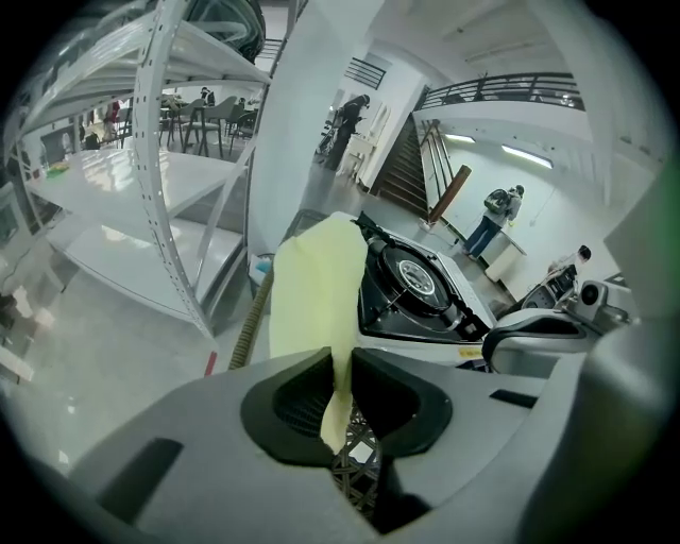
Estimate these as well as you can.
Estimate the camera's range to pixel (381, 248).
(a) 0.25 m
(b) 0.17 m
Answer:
(a)
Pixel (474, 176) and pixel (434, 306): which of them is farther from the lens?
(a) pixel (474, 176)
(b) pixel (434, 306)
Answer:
(a)
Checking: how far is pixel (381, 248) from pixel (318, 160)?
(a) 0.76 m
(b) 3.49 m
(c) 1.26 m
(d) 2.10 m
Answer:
(b)
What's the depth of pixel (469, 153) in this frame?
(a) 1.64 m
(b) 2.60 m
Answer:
(b)
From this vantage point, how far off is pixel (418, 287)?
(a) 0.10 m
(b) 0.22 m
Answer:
(b)
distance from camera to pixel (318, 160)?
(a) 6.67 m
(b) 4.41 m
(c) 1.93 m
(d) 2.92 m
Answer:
(d)
